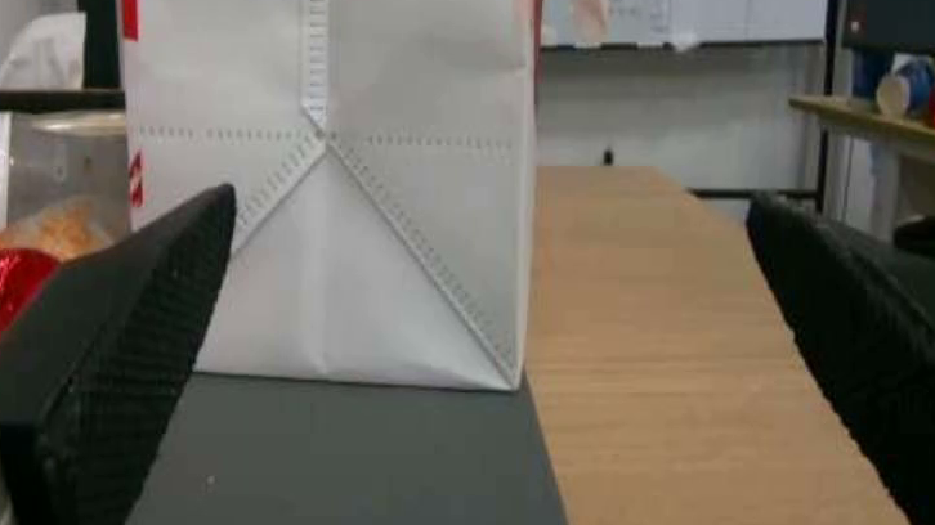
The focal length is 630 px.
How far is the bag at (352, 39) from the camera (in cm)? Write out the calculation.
Physical span ≈ 19.9 cm
Edge pixels: (121, 23), (535, 52)
Apparent span = √((535 − 121)² + (52 − 23)²) = 415 px
Distance = focal length × physical span / apparent span = 630 × 19.9 / 415 = 30.2 cm
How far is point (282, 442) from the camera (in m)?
0.287
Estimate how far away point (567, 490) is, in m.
0.257
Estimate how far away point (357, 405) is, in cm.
31.3
